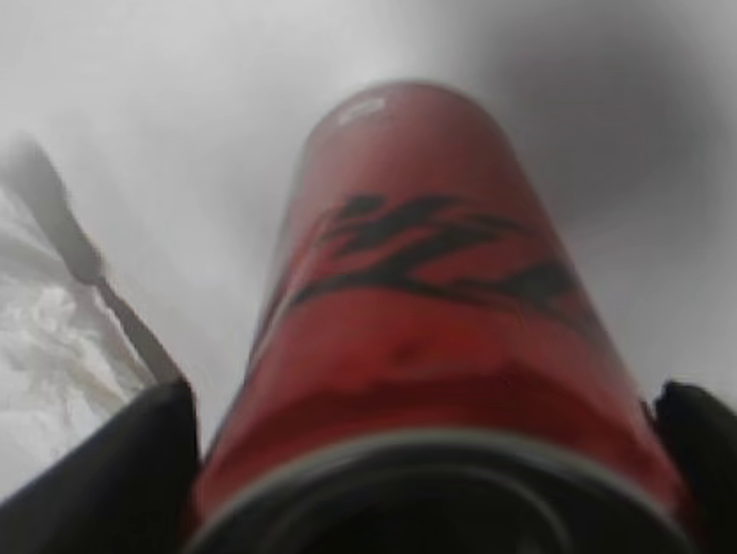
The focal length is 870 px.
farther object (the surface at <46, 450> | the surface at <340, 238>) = the surface at <46, 450>
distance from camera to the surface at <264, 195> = 216 mm
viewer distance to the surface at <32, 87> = 207 mm
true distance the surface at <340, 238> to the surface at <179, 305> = 122 mm
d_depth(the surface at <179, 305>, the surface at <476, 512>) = 148 mm
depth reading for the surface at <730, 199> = 214 mm
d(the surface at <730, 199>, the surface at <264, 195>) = 116 mm
